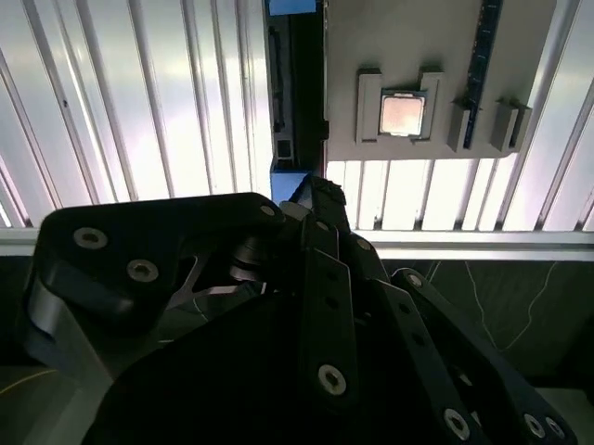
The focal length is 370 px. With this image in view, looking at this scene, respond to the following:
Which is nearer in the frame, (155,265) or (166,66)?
(155,265)

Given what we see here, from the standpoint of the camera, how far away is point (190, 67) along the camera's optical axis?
293 mm

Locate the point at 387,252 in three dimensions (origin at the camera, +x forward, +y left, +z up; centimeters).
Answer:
(38.5, -9.6, -3.3)

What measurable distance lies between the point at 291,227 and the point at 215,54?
0.225 meters

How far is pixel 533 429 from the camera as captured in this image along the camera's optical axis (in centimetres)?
7.5

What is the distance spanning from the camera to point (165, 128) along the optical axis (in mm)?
323

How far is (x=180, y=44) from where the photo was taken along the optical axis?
0.938ft

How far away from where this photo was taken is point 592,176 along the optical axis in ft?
1.094

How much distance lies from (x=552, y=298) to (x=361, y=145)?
61.92 inches

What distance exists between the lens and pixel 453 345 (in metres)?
0.099

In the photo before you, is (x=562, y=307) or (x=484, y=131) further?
(x=562, y=307)

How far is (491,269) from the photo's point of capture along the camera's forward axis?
1426mm

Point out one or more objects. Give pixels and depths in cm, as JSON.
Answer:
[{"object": "disk", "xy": [295, 93], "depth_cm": 15.2}, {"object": "small square silver CPU chip", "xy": [402, 113], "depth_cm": 29.1}]

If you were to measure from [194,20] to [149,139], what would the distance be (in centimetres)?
10.9

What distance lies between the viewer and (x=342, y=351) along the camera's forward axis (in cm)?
7.1

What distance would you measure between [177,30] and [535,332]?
1833 millimetres

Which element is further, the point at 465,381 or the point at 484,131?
the point at 484,131

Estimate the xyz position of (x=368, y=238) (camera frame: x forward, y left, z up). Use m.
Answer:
(0.377, -0.075, -0.018)
